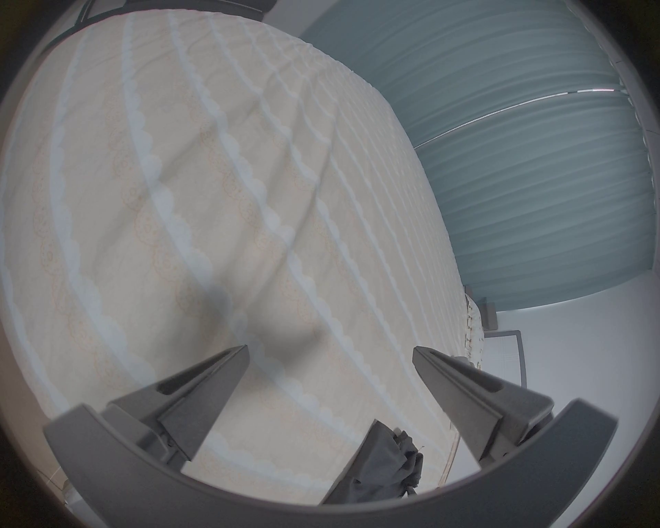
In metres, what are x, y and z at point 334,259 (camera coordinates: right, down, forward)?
(0.006, -0.006, 0.209)

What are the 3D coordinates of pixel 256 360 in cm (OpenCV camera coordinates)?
(-5.7, 7.5, 12.4)

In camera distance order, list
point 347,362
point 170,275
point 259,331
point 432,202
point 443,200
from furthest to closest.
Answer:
point 443,200 → point 432,202 → point 347,362 → point 259,331 → point 170,275

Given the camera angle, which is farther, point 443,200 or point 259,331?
point 443,200

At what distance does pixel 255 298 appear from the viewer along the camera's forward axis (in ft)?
0.443

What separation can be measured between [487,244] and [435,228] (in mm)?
957

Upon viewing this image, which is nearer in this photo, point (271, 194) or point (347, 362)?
point (271, 194)

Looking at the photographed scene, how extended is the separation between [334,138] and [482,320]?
1.898 metres

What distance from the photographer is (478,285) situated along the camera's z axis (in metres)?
1.387

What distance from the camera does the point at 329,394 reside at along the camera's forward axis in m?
0.166

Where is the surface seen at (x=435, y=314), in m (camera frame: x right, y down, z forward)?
(0.324, 0.154, 0.485)

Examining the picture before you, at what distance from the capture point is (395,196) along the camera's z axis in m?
0.408

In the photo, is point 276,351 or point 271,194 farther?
point 271,194

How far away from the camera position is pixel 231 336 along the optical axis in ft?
0.378

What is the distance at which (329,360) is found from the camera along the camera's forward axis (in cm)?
17.5

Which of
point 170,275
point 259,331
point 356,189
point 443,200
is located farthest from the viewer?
point 443,200

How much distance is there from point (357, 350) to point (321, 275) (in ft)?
0.351

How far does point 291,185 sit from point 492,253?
5.750 feet

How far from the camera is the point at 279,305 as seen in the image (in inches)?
5.87

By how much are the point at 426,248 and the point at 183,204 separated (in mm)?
582

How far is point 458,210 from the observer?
1.217 metres

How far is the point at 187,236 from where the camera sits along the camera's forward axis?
0.348ft
